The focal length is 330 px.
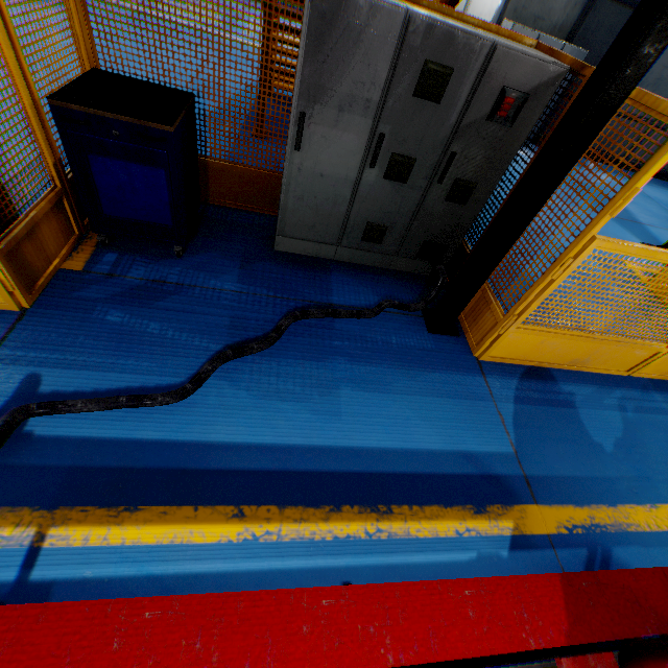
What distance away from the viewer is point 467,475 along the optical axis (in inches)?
103

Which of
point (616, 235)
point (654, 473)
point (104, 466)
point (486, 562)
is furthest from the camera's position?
point (616, 235)

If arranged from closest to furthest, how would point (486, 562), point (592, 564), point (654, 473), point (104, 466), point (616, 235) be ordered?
point (104, 466)
point (486, 562)
point (592, 564)
point (654, 473)
point (616, 235)

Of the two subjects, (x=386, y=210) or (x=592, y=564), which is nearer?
(x=592, y=564)

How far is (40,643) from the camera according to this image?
115 centimetres

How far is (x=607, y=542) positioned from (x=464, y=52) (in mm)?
3857

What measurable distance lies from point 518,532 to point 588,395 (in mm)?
1929

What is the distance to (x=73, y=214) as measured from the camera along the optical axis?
3.03 m

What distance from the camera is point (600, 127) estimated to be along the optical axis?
216cm

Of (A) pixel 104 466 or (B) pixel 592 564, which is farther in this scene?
(B) pixel 592 564

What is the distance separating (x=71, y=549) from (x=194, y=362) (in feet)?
4.27

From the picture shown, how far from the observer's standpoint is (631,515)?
8.98 feet

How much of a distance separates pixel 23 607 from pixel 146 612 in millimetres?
411

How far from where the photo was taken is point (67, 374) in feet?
7.72

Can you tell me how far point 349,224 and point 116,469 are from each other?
293 cm

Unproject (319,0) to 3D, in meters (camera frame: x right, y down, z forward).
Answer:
(-0.10, -2.25, 2.26)

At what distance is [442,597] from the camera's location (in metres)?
1.52

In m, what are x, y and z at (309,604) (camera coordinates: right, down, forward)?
(-0.10, 1.12, 1.39)

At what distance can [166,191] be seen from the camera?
284cm

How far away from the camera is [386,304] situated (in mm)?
3562

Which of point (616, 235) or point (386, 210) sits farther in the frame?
point (616, 235)

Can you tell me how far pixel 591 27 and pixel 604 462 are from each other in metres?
10.7

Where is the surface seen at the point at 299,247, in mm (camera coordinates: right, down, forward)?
(-397, -979, 3797)
